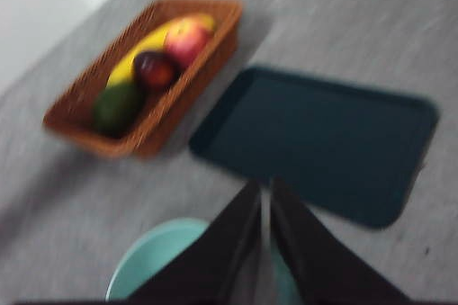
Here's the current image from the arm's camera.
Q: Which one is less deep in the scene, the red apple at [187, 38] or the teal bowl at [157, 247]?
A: The teal bowl.
